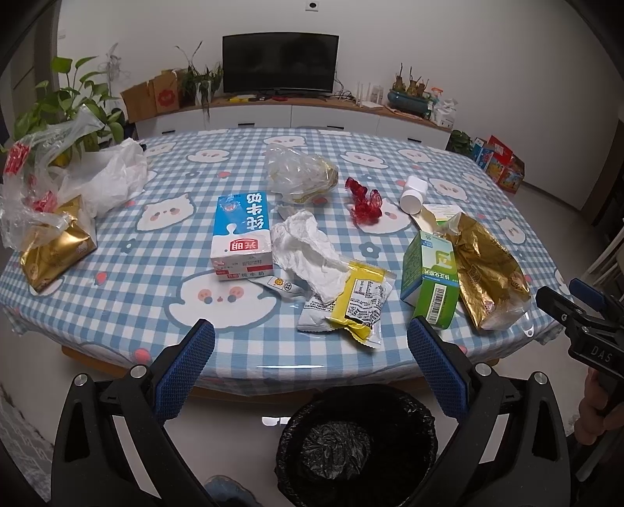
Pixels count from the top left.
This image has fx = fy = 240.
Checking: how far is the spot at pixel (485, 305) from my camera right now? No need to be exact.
0.24 m
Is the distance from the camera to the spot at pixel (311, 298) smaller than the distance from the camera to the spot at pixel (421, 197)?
yep
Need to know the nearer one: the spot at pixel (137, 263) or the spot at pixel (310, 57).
the spot at pixel (137, 263)
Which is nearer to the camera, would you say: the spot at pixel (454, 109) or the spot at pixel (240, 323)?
the spot at pixel (240, 323)
